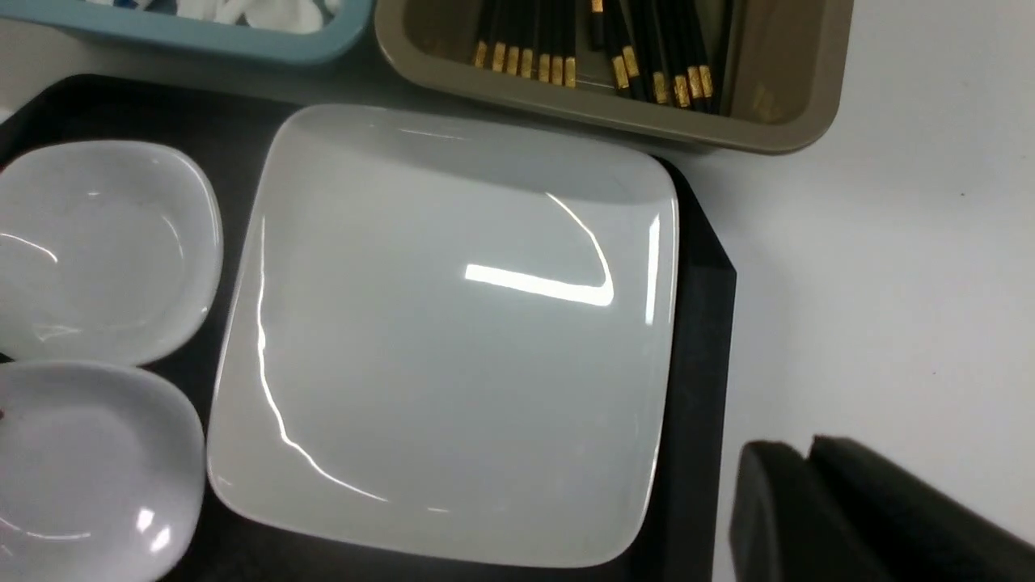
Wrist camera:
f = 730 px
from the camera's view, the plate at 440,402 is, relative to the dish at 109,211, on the right.
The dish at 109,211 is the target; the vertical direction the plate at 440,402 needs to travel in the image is up.
